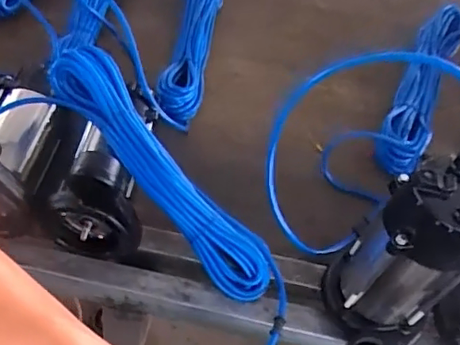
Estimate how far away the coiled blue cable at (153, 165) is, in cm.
65.5
